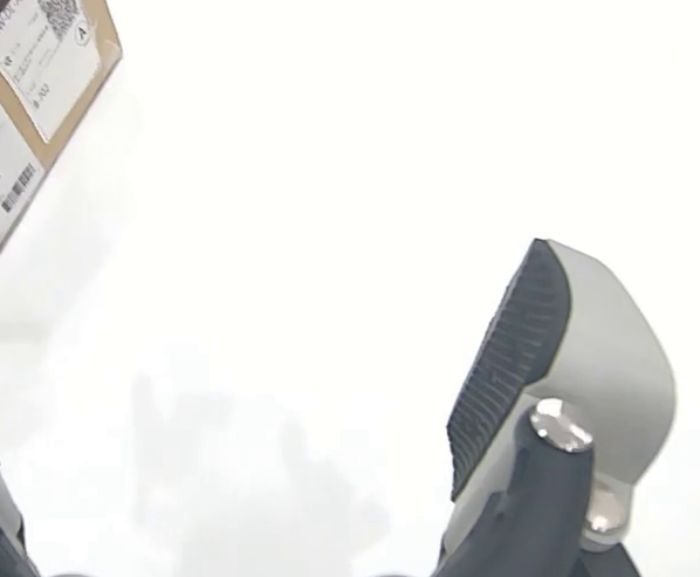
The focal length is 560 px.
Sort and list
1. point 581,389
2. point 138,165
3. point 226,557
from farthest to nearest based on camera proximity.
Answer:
point 138,165 > point 226,557 > point 581,389

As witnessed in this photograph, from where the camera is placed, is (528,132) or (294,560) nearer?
(294,560)

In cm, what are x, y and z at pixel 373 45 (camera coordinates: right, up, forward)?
(1.4, 16.1, 37.8)

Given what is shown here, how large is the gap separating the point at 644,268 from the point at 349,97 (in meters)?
0.194

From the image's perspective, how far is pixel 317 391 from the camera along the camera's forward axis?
29.2cm

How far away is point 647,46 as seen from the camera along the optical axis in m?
0.393

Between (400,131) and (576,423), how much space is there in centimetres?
29.1

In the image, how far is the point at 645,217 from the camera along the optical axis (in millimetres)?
342

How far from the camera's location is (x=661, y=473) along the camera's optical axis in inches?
11.41

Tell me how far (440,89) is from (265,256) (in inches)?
6.37

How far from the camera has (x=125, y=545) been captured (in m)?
0.260

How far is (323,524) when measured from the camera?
27.2cm

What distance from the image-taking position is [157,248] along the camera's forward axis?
314 mm

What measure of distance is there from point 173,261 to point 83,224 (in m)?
0.063

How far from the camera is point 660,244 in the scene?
33.7cm

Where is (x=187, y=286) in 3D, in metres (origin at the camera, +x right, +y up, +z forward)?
(-0.093, -0.003, 0.307)

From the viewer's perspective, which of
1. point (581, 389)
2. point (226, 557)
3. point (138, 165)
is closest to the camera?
point (581, 389)

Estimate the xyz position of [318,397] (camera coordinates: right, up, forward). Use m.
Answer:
(-0.019, -0.057, 0.291)

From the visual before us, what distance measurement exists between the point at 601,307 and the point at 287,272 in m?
0.234

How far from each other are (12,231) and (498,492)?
0.330 metres

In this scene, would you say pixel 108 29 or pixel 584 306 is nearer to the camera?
pixel 584 306

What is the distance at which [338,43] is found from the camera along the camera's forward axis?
376 millimetres

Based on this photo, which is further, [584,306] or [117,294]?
[117,294]
